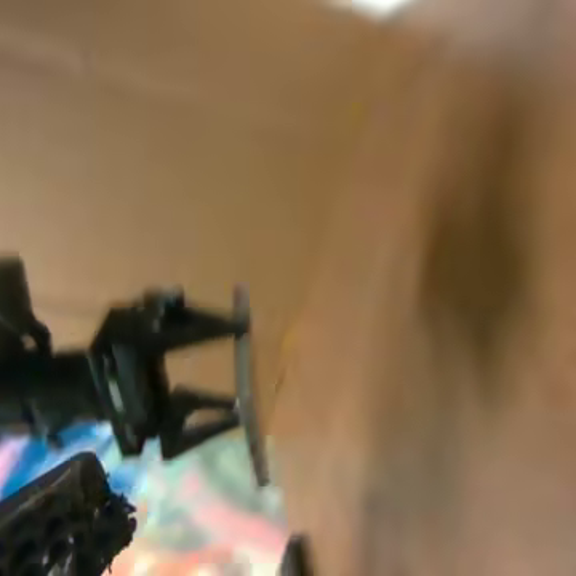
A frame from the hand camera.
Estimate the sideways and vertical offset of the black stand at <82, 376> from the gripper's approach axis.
0.181 m to the left, 0.130 m down

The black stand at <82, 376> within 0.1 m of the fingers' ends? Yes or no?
no

